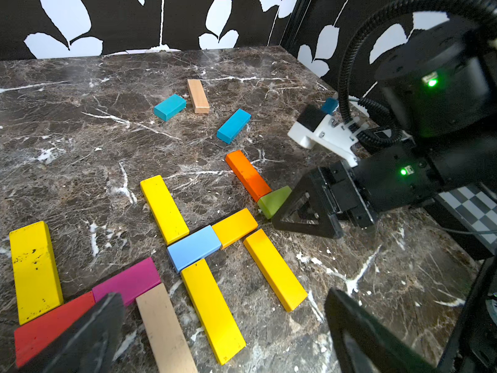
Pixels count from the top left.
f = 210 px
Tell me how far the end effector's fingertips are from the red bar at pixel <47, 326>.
188 millimetres
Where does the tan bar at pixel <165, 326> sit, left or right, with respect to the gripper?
left
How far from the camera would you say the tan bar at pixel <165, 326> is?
201 millimetres
